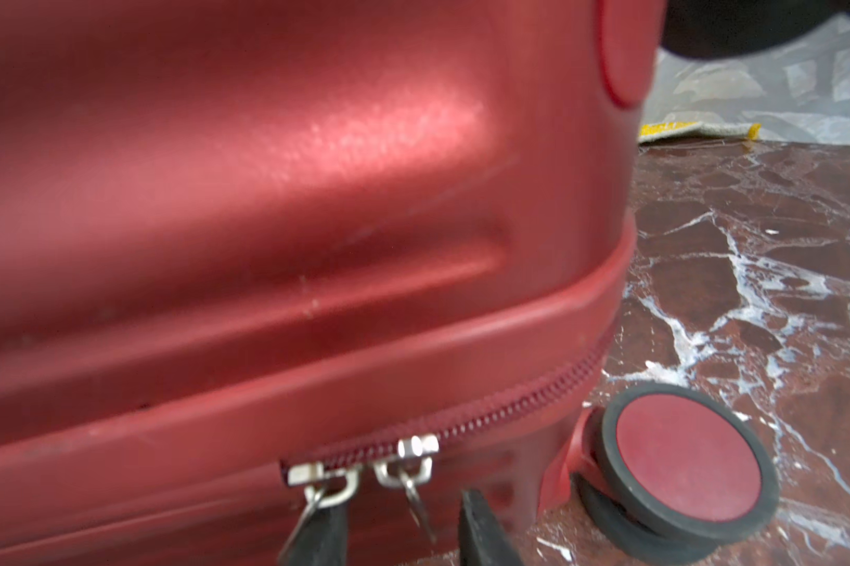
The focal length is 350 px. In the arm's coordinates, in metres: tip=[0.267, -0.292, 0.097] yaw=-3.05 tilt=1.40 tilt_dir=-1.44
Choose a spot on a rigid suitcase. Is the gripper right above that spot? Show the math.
Rigid suitcase: pixel (229, 217)
Where the gripper would land: (403, 508)
Offset right in the picture ≈ -0.012 m
Offset up in the picture ≈ 0.005 m
Picture right, in the arm's axes = (cos(yaw), sin(yaw)) = (cos(-3.05), sin(-3.05)) = (-0.996, -0.091)
Picture up, in the arm's axes = (-sin(yaw), cos(yaw)) = (0.091, -0.996)
Move = offset right × picture right + offset up × picture up = -0.012 × (-0.996, -0.091) + 0.005 × (0.091, -0.996) = (0.012, -0.004) m
Target = tip + move = (0.267, -0.292) + (0.012, -0.004) = (0.279, -0.296) m
Length of the move = √(0.012² + (-0.004)²) = 0.013 m
Lined up (within 0.02 m)? 0.013 < 0.02, so yes
